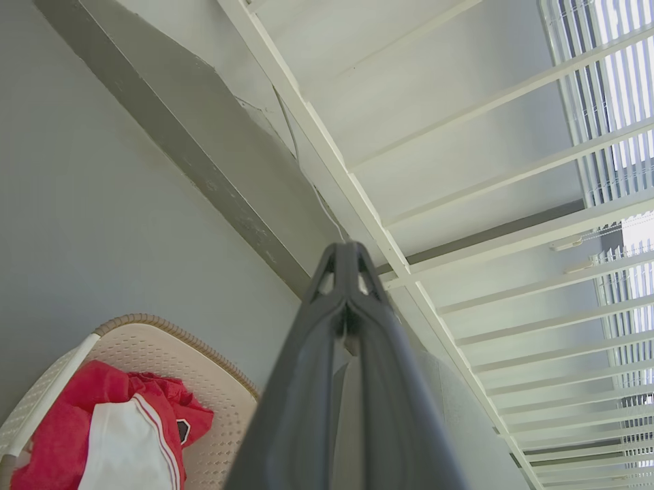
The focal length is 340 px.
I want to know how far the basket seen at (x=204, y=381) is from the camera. It's roughly 18.8 in from the lens.
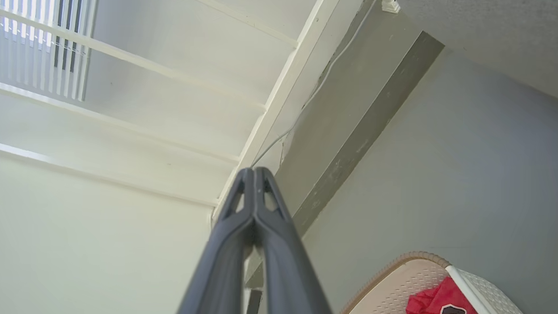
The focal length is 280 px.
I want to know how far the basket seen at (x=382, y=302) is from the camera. It's roughly 18.7 in from the lens.
